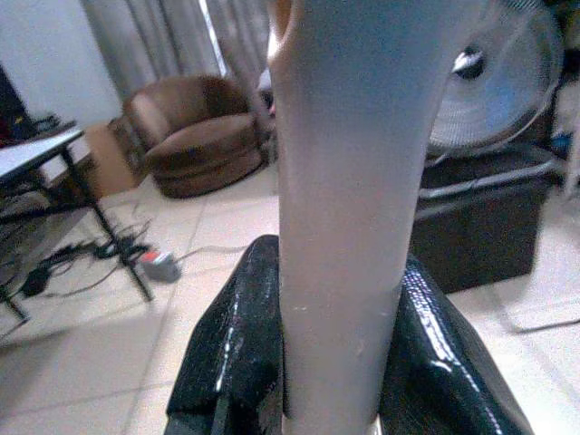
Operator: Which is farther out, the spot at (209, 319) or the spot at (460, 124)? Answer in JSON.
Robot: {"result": "spot at (460, 124)"}
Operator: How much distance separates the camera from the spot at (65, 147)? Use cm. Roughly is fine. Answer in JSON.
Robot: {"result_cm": 104}
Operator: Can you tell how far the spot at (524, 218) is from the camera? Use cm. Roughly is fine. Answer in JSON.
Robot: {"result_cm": 96}
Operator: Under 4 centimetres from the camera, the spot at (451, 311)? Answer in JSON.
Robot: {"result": false}
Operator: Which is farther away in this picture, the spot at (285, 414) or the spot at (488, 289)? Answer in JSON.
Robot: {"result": "spot at (488, 289)"}
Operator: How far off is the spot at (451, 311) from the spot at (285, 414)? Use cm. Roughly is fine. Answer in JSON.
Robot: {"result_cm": 4}
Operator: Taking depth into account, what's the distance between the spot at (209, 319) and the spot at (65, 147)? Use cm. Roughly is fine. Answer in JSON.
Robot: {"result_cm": 118}
